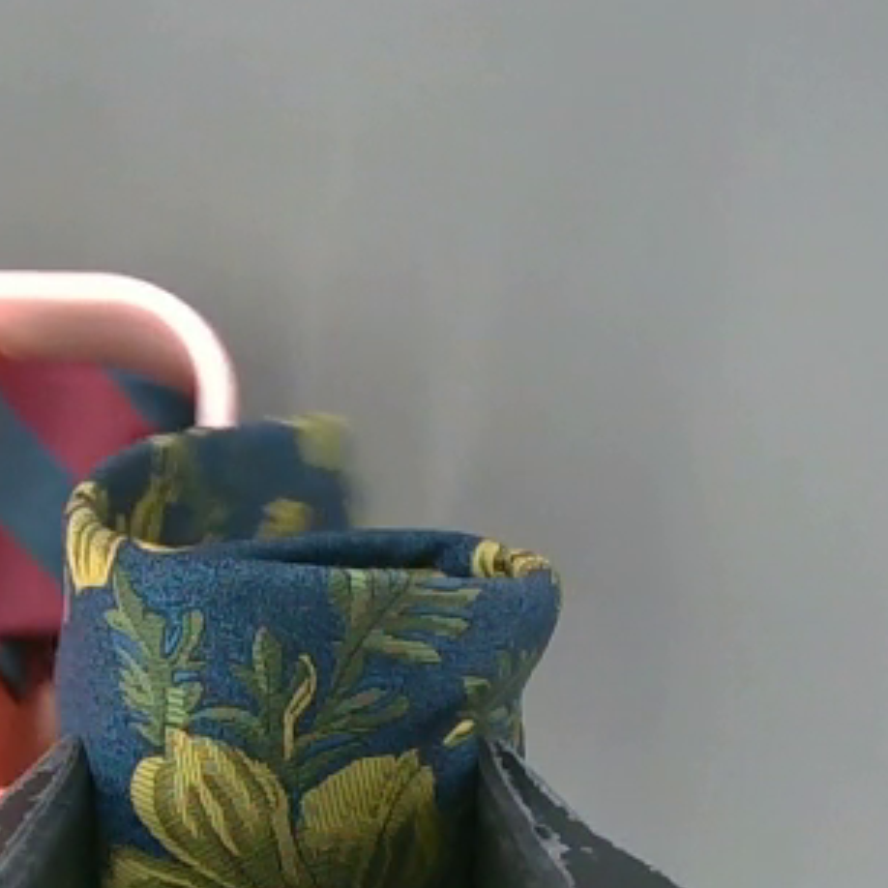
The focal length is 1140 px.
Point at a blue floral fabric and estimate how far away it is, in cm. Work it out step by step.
Pixel: (288, 680)
Edges: (75, 735), (475, 753)
Span in pixels = sqrt((475 - 75)^2 + (753 - 735)^2) = 400 px
Actual span: about 4.4 cm
Distance from the camera = focal length * actual span / span in pixels = 1140 * 4.4 / 400 = 12.5 cm
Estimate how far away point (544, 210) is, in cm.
34.3
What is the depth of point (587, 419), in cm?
33.7
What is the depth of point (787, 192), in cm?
34.6
